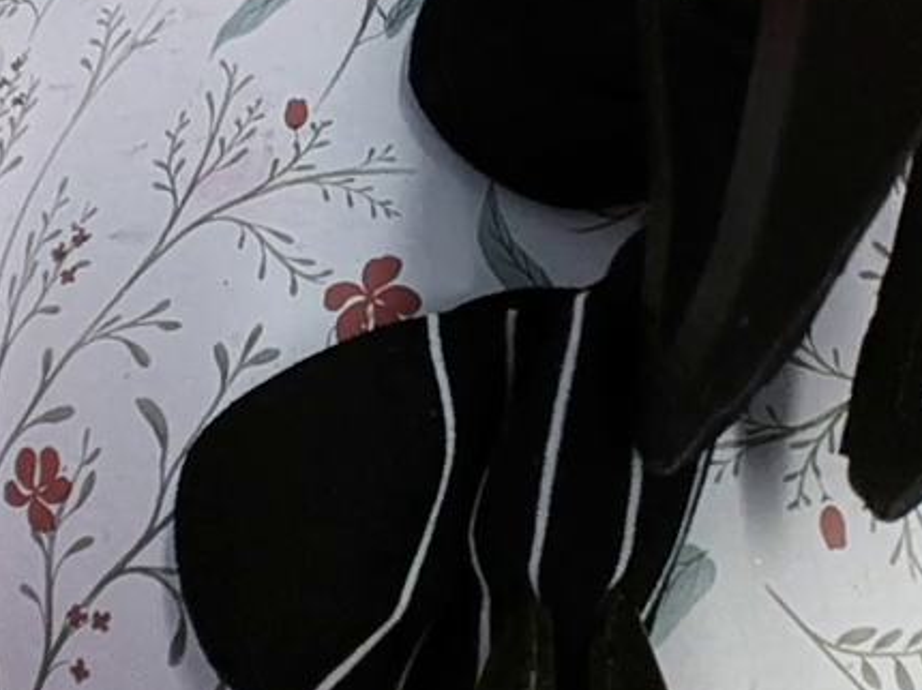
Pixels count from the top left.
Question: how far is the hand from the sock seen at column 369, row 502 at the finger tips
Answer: 3.6 centimeters

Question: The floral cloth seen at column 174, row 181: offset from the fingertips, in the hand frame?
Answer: left: 8.2 centimeters, up: 4.5 centimeters, forward: 6.7 centimeters

